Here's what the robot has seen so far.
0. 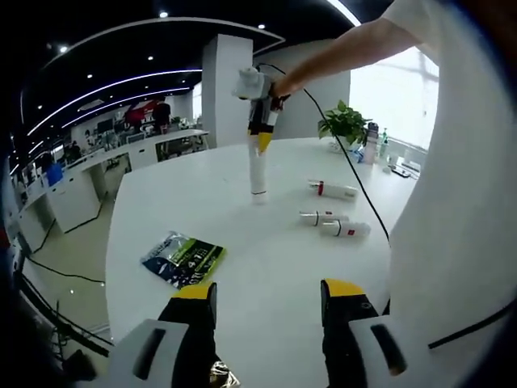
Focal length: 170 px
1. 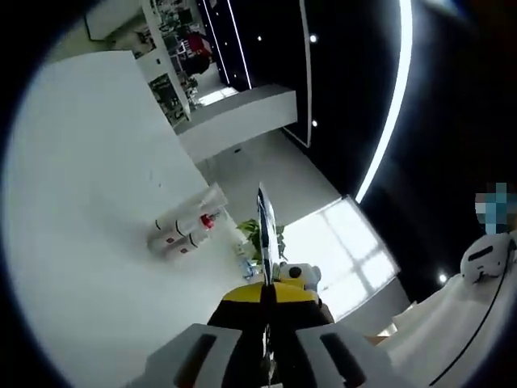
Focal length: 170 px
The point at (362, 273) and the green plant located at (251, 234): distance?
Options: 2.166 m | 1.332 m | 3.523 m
2.166 m
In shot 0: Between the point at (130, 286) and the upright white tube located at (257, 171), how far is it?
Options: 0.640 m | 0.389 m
0.389 m
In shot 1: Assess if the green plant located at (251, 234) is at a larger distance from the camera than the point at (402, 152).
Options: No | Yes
No
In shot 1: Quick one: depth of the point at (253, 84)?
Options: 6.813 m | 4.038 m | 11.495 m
4.038 m
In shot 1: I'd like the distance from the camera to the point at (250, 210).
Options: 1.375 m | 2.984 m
2.984 m
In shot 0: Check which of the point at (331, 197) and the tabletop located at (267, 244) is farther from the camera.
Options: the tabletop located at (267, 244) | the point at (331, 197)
the point at (331, 197)
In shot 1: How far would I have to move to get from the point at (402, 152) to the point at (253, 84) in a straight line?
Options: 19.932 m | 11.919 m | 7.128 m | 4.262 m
4.262 m
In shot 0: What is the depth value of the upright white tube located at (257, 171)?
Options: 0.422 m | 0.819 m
0.422 m
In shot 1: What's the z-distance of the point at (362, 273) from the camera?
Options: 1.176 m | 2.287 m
2.287 m
